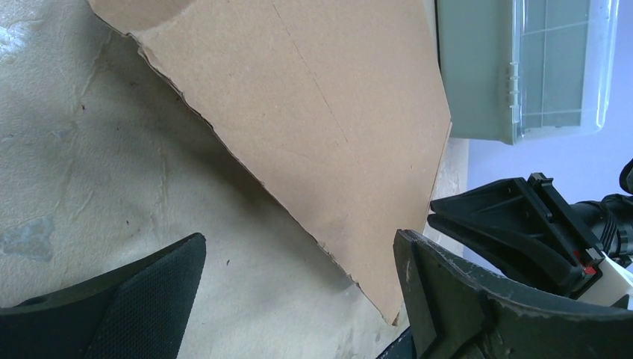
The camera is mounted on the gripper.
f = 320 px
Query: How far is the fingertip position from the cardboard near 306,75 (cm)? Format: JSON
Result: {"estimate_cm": 7.7}
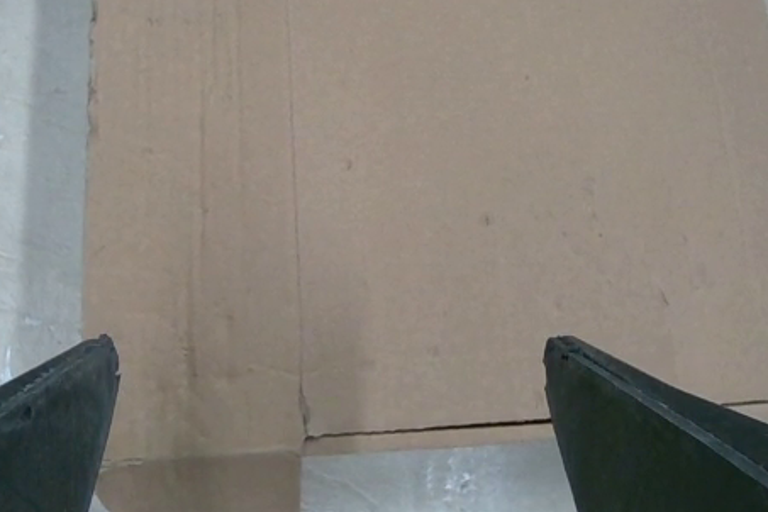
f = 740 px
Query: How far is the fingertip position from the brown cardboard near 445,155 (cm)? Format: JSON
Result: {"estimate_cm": 9.6}
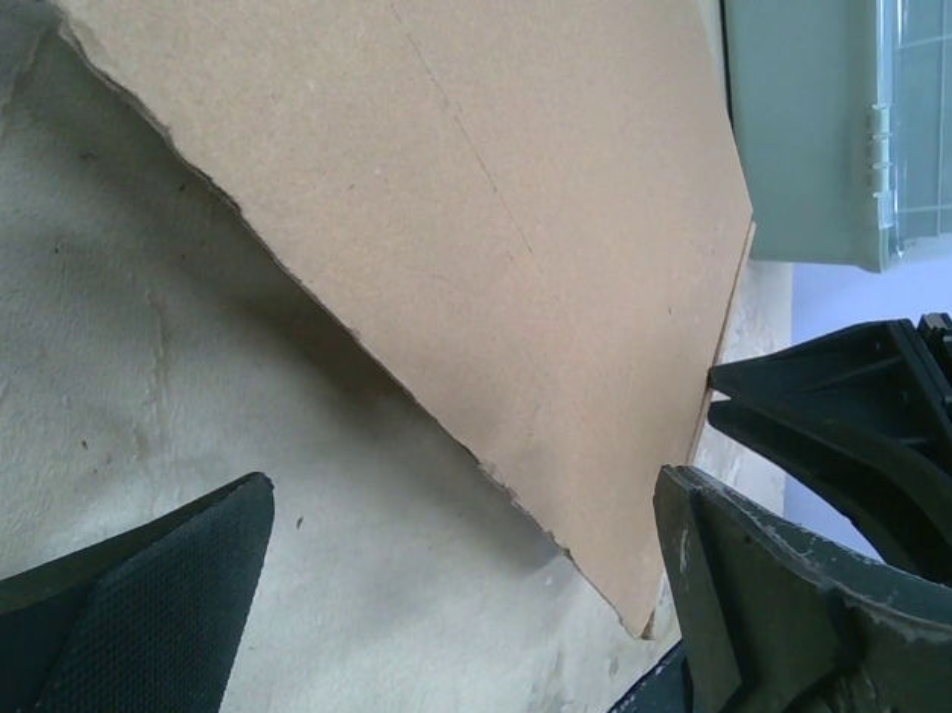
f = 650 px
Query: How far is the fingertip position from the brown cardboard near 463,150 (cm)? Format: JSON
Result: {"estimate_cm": 7.7}
